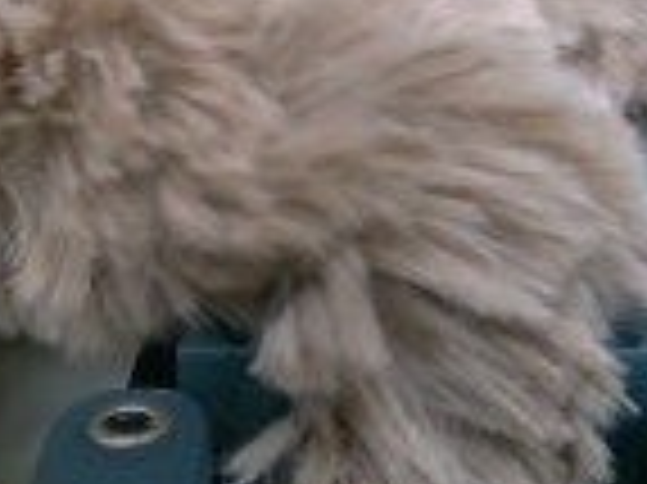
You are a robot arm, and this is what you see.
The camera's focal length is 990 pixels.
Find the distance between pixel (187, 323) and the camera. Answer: 88 millimetres
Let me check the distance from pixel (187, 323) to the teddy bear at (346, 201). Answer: 18 millimetres
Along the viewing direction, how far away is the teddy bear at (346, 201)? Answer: 83 millimetres
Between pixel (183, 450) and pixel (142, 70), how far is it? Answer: 34 millimetres
